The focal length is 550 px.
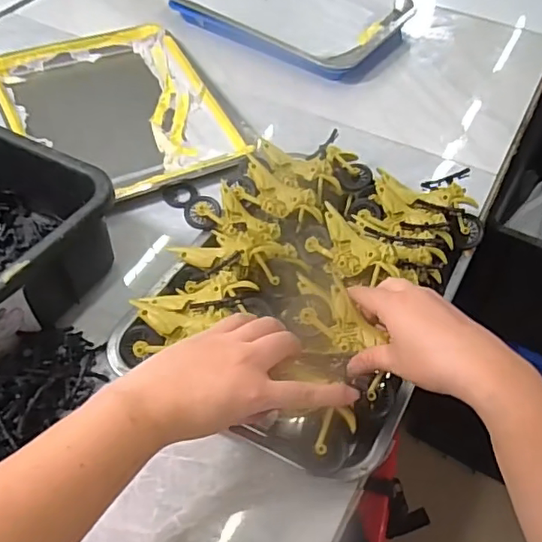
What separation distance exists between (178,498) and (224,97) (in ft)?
1.75

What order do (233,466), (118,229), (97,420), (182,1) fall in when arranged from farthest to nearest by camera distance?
(182,1), (118,229), (233,466), (97,420)

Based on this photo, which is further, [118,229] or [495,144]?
[495,144]

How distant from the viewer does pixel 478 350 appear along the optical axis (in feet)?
1.16

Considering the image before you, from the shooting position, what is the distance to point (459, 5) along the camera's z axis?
41.65 inches

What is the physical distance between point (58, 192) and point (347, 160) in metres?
0.32

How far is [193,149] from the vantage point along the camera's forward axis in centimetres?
71.6

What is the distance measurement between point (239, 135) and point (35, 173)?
0.797ft

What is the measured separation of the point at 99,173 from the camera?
537 millimetres

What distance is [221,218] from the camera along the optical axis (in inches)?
23.31

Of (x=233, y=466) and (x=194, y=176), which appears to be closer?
(x=233, y=466)

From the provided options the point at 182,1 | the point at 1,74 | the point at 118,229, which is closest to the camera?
the point at 118,229

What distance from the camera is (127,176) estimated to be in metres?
0.68

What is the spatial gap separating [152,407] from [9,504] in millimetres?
95

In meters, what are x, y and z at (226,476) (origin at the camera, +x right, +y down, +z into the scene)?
(-0.036, 0.166, 0.439)

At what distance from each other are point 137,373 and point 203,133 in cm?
44.9

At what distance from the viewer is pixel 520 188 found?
3.393 ft

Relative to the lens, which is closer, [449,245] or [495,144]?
[449,245]

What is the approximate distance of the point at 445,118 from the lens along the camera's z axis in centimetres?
75.6

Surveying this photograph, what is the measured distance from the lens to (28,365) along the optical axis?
48.1 cm

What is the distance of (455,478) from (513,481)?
0.17 m

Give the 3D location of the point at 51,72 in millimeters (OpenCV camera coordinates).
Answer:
(-312, -282, 842)

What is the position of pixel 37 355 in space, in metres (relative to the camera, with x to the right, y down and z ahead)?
(-0.203, 0.075, 0.494)
